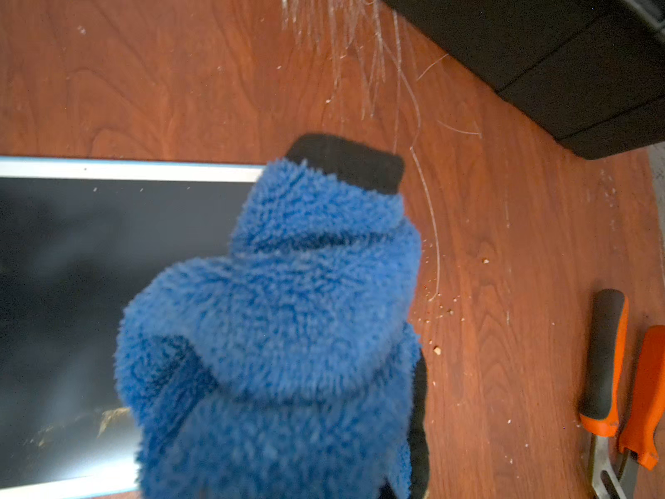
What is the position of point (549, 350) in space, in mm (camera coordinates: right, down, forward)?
(186, 80, 246)

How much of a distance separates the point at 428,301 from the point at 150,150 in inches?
8.84

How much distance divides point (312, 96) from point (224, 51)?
69 millimetres

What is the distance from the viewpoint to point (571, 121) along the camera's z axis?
23.4 centimetres

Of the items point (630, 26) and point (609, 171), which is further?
point (609, 171)

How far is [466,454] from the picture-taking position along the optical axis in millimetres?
221

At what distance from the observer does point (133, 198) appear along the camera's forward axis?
6.92 inches

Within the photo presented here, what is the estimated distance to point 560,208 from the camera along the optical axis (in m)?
0.262

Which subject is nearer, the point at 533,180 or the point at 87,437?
the point at 87,437

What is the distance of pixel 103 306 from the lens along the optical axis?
0.167m

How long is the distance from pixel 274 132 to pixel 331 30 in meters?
0.093

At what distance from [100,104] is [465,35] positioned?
10.38 inches

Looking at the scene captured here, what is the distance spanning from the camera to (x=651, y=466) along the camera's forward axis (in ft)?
0.774

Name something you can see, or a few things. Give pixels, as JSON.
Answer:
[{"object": "fluffy blue cloth", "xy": [278, 324]}]

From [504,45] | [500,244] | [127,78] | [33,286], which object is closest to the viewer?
[33,286]

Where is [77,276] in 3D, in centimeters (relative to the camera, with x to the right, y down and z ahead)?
(-15.5, 1.5, 16.5)

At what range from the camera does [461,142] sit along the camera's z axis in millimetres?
241

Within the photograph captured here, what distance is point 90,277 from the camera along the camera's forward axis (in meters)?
0.166
